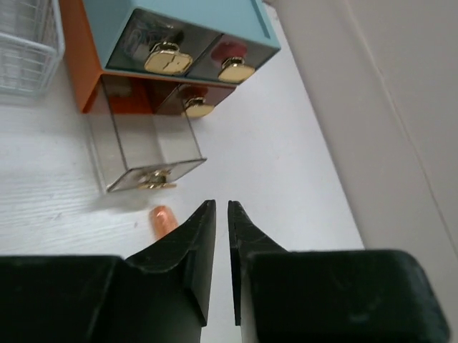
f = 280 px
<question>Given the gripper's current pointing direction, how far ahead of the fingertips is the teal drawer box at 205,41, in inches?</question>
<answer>6.2</answer>
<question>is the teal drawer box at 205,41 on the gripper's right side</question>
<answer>No.</answer>
